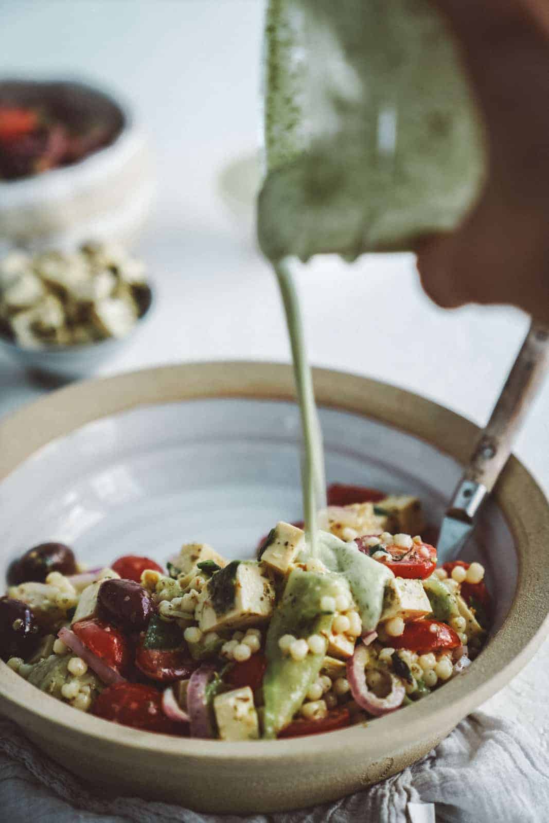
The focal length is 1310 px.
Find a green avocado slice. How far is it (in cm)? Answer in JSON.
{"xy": [298, 625], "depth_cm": 41.6}
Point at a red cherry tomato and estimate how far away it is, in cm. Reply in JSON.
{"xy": [135, 708], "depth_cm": 41.4}
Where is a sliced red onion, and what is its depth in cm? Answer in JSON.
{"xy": [200, 701], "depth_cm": 41.0}
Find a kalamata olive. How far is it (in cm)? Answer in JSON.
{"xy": [42, 564], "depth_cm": 49.5}
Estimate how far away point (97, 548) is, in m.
0.53
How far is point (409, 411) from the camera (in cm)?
53.6
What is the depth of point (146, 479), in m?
0.56
